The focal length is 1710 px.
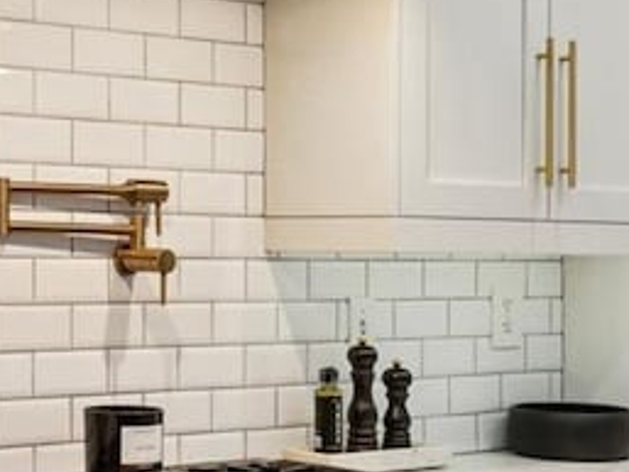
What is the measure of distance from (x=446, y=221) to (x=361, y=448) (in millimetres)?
488

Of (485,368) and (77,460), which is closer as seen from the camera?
(77,460)

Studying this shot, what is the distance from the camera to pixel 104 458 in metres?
2.77

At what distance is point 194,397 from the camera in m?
3.13

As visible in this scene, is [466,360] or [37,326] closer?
[37,326]

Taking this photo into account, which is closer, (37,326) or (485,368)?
(37,326)

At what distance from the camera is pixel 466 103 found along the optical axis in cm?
315

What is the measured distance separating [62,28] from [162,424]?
70cm

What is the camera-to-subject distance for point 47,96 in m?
2.93

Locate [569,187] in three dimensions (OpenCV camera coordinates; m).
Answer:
(0.48, -0.09, 3.32)

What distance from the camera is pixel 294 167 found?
3.19 meters

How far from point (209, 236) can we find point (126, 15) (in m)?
0.43

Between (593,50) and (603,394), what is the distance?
2.59 ft

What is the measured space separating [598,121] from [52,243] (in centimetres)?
112

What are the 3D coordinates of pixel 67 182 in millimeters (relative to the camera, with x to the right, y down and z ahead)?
(-426, -94, 2945)

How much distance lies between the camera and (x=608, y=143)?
11.2 feet

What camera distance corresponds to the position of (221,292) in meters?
3.18

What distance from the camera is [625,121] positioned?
11.3 ft

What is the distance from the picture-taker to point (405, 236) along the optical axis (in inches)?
119

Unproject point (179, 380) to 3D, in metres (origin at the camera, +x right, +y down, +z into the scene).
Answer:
(-0.24, 0.26, 3.11)

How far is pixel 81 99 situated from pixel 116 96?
75mm
